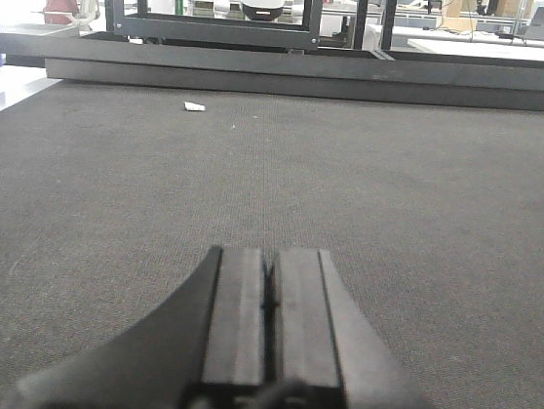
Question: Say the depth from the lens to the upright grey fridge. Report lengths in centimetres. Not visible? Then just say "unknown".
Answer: unknown

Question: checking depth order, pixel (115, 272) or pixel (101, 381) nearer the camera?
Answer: Pixel (101, 381)

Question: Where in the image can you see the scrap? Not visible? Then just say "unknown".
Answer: (194, 107)

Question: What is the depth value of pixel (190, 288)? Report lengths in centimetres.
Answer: 10.0 centimeters

